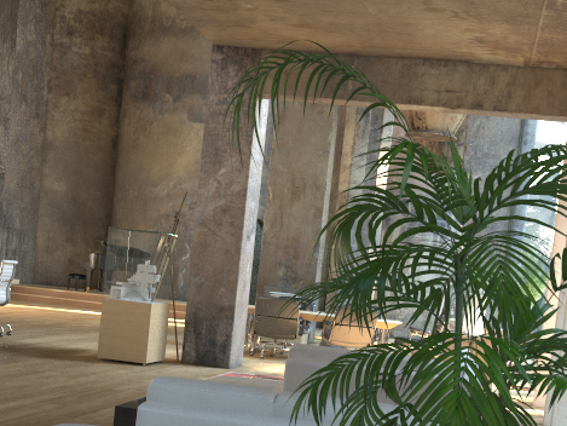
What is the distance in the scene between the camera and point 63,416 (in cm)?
760

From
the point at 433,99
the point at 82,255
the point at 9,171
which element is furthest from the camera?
the point at 82,255

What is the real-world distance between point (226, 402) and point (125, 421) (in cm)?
179

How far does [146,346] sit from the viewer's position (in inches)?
476

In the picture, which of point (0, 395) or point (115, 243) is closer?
point (0, 395)

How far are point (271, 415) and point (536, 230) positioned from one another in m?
39.2

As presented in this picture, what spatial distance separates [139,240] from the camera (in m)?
41.3

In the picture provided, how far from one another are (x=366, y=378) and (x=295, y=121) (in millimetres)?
17362

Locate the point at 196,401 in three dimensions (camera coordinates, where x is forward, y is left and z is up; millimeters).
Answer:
(4182, 348, -747)

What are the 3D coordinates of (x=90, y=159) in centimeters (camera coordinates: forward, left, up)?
(2864, 512, 138)

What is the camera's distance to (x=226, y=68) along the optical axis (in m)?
13.1

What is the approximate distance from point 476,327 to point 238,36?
58.0ft

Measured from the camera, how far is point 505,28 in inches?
429

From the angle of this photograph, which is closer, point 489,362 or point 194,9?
point 489,362

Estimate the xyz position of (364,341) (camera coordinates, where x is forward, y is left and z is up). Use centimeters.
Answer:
(1491, -114, -181)

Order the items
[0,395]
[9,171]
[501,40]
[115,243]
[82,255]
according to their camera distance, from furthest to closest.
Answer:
[115,243]
[82,255]
[9,171]
[501,40]
[0,395]

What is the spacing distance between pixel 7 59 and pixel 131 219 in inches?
844

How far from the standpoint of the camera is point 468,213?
10.1 feet

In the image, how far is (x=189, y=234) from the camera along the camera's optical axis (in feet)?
88.4

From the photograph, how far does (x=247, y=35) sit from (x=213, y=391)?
8733mm

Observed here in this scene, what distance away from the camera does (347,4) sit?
10.7m

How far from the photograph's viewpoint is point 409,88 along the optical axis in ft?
41.7

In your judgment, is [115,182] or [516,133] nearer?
[516,133]
